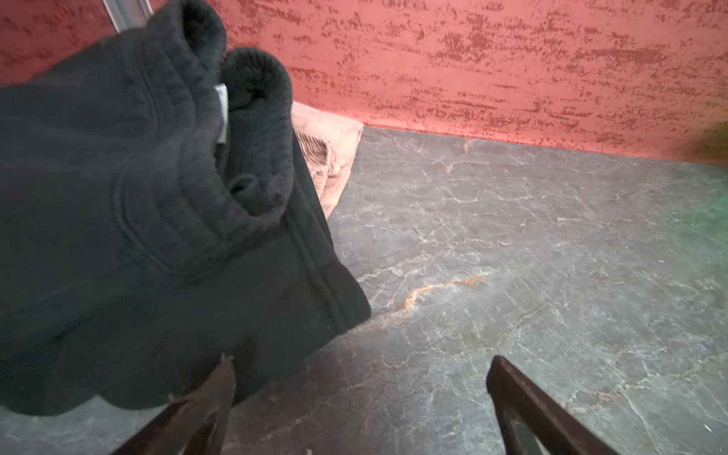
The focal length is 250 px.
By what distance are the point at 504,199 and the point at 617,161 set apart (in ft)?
0.858

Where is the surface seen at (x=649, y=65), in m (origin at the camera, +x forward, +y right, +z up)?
(0.364, 0.411, 0.214)

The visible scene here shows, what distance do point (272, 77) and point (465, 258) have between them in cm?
21.8

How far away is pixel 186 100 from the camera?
0.461ft

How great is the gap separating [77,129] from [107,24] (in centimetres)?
28.1

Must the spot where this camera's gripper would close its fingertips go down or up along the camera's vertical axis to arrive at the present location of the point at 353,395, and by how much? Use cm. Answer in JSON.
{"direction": "down", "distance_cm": 4.9}

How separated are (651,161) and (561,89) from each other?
0.660ft

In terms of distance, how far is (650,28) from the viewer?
33.5cm

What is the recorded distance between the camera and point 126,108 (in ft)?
0.478

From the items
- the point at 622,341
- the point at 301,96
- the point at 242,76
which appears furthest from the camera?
the point at 301,96

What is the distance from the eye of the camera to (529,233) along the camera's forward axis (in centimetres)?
27.8

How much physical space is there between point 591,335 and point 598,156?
34.5cm

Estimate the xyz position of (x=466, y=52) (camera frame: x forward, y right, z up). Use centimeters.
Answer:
(35.9, 14.8, 22.8)

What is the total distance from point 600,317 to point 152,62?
1.208 feet

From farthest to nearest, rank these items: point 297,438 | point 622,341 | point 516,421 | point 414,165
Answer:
point 414,165, point 622,341, point 297,438, point 516,421

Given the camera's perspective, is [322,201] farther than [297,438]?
Yes

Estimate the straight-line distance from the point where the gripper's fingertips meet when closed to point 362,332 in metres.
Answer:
0.097

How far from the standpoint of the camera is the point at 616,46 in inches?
13.74

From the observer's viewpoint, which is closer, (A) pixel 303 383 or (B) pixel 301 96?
(A) pixel 303 383

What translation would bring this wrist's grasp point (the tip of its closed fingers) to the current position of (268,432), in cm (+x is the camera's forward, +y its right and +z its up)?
(5.1, -5.2, -5.9)

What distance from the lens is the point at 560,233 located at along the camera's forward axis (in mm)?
283

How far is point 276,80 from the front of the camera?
18.5cm

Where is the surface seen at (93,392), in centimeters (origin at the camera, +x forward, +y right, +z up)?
(13.3, -13.9, -8.1)

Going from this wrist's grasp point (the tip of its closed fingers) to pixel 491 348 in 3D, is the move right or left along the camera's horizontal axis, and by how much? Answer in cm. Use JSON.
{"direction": "right", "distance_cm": 9.8}

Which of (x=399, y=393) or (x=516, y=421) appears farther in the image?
(x=399, y=393)

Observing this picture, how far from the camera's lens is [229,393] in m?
0.092

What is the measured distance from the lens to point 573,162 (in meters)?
0.391
